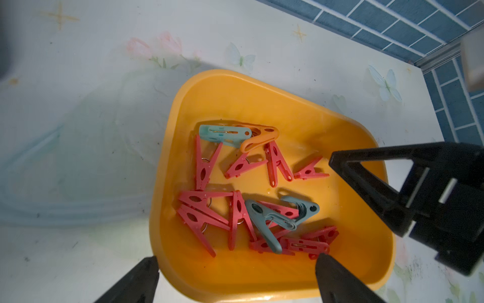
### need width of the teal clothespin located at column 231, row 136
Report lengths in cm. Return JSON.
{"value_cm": 1.9}

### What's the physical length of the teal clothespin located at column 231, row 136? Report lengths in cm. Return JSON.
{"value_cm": 5.6}

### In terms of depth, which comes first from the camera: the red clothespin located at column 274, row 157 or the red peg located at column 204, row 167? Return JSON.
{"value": "red peg"}

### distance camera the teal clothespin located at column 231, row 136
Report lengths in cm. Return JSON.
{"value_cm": 19.0}

